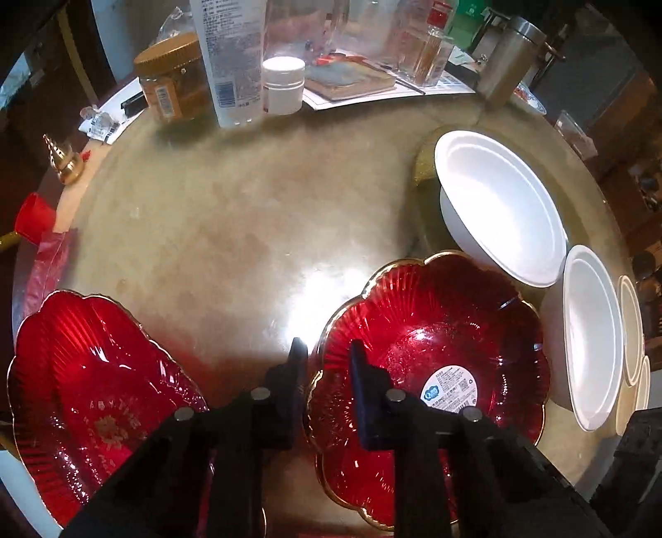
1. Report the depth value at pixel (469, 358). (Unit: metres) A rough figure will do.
0.14
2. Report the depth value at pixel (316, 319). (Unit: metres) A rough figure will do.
0.17
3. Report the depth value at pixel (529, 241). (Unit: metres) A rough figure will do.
0.16
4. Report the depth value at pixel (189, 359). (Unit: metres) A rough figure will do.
0.15
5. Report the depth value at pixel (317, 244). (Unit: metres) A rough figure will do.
0.19
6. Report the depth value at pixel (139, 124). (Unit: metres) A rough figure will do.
0.20
